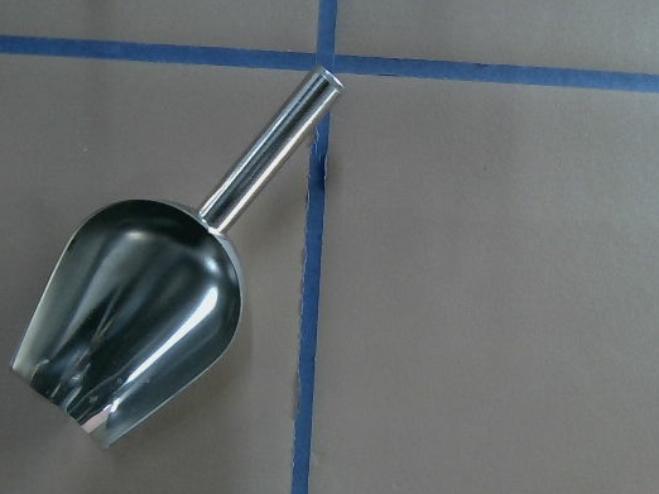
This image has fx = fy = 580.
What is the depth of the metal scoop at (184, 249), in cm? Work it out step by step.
Actual size ≈ 22.9 cm
Edge pixels: (56, 404), (331, 74)
Size in pixels = √((331 - 56)² + (404 - 74)²) = 430 px
Depth = focal length · actual size / size in pixels = 580 · 22.9 / 430 = 30.9 cm
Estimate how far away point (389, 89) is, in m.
0.33
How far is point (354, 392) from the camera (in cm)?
34.4
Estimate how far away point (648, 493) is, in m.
0.35
